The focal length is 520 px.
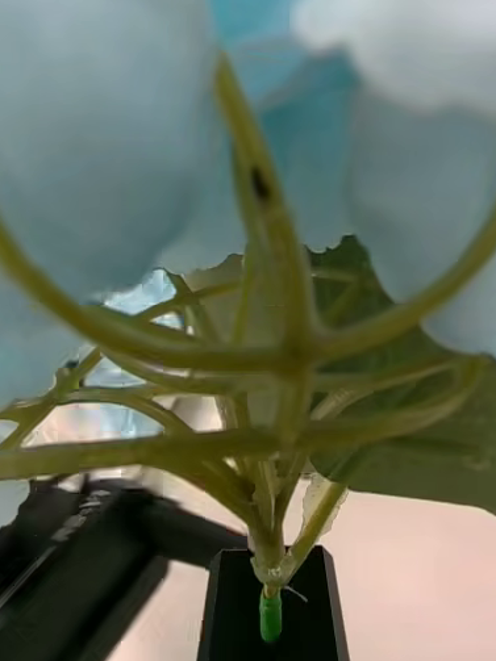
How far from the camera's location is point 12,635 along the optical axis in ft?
0.72

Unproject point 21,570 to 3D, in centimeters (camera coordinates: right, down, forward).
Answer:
(-10.2, 10.8, 23.8)

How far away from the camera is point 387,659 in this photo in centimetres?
35.7

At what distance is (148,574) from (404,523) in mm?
201

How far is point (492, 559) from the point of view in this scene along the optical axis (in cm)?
33.1

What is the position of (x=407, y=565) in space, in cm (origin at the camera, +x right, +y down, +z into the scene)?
(11.3, 16.7, 36.9)

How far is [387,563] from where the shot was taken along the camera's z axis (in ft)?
1.25

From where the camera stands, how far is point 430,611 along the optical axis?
13.66 inches

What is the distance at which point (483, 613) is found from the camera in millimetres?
325

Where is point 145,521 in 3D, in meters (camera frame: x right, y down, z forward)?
(-0.051, 0.094, 0.262)

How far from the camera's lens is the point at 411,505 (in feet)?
1.25

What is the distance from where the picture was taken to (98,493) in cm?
27.0

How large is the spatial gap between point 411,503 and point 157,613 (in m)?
0.30

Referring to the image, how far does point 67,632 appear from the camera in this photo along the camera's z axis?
0.778 ft

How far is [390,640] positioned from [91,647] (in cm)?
21.8

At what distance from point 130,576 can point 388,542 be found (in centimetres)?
20.6
